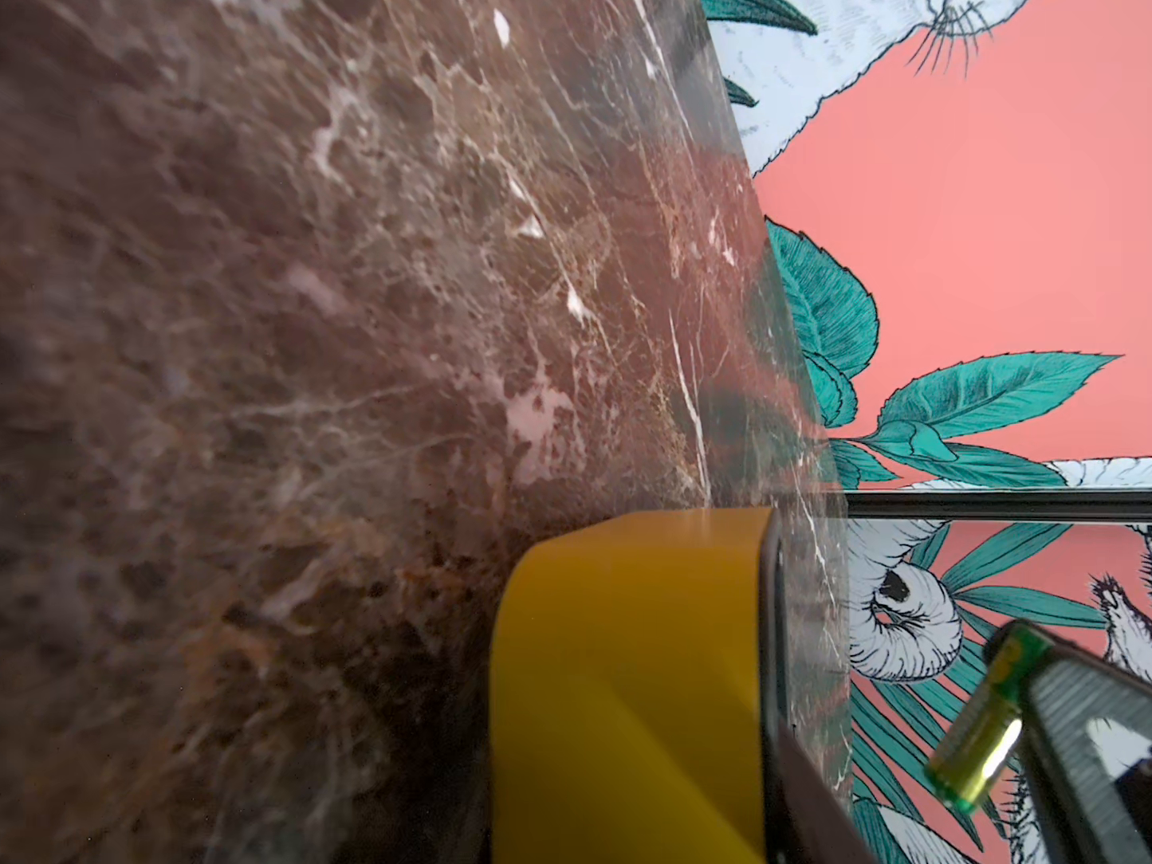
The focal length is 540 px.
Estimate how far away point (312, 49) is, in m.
0.082
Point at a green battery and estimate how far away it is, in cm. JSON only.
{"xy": [964, 768], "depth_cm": 14.0}
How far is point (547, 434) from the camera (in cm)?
13.0
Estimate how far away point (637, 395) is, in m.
0.177
